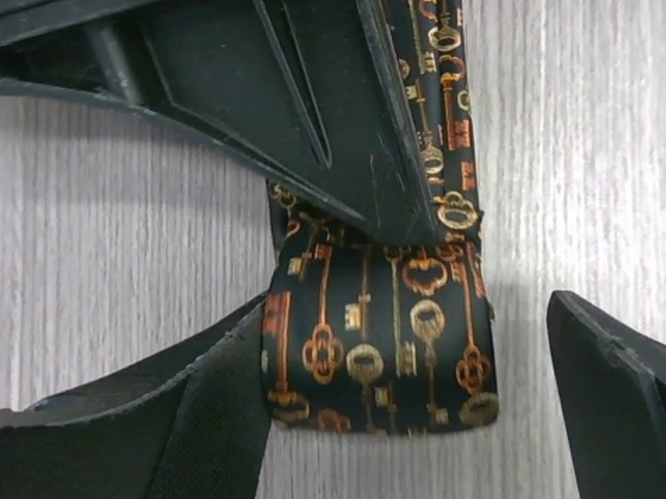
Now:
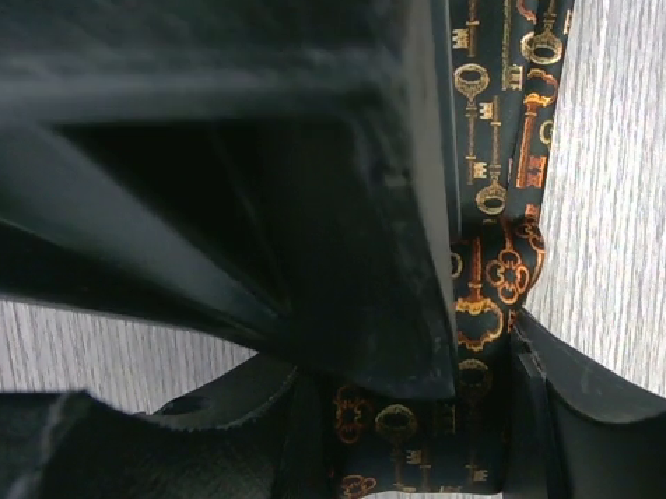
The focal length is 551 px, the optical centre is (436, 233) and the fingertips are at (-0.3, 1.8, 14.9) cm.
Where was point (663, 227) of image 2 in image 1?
[609, 226]
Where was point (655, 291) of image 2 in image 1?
[610, 281]
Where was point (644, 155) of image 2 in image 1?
[586, 164]
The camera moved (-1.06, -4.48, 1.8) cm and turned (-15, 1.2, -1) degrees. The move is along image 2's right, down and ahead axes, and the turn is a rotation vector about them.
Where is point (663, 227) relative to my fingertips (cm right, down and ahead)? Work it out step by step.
In image 1: (609, 226)
Lens distortion: small
Corrected for the turn = (609, 226) rotated by (15, -1.2, 1) degrees = (604, 81)
Shift in y = 81 - 227 = -146 px
Pixels from centre = 81 - 233 = -152 px
Depth = (focal length * move down - pixels from centre * move ahead) / shift = (551 * (-4.48) - (-152) * 1.8) / (-146) = (-2468.48 - (-273.6)) / (-146) = -2194.88 / (-146) = 15.0 cm
Right of the camera = (x - centre x) * depth / focal length = (663 - 436) * 15.0 / 551 = 6.2 cm
Down from the camera = (y - centre y) * depth / focal length = (227 - 233) * 15.0 / 551 = -0.2 cm
Offset = (right, down, depth) - fingertips = (6.2, -0.2, 15.0) - (-0.3, 1.8, 14.9) = (6.5, -2.0, 0.1) cm
Is that point where the fingertips would close? no
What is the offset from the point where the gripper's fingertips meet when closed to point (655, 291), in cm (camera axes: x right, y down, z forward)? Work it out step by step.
In image 1: (610, 281)
Lens distortion: small
Corrected for the turn = (610, 281) rotated by (15, -1.2, 1) degrees = (600, 139)
Shift in y = 139 - 291 = -152 px
Pixels from centre = 139 - 233 = -94 px
Depth = (focal length * move down - pixels from centre * move ahead) / shift = (551 * (-4.48) - (-94) * 1.8) / (-152) = (-2468.48 - (-169.2)) / (-152) = -2299.28 / (-152) = 15.1 cm
Right of the camera = (x - centre x) * depth / focal length = (655 - 436) * 15.1 / 551 = 6.0 cm
Down from the camera = (y - centre y) * depth / focal length = (291 - 233) * 15.1 / 551 = 1.6 cm
Offset = (right, down, depth) - fingertips = (6.0, 1.6, 15.1) - (-0.3, 1.8, 14.9) = (6.3, -0.2, 0.2) cm
Is that point where the fingertips would close? no
